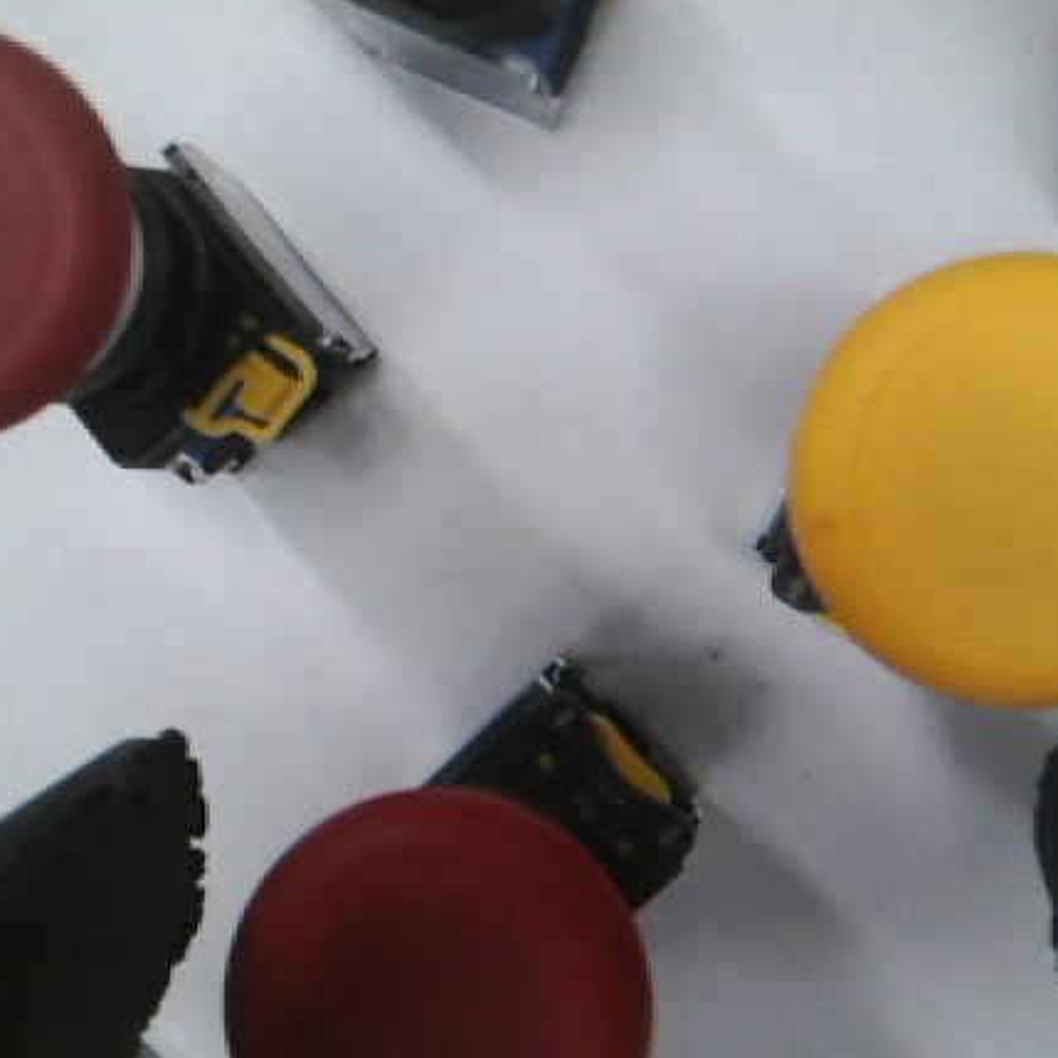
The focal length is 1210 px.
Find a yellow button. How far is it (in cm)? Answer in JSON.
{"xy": [1027, 474], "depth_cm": 10.0}
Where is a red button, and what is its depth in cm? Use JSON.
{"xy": [440, 992], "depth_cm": 10.6}
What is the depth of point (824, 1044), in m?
0.177
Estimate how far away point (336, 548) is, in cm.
18.2
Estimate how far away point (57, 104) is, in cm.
10.9
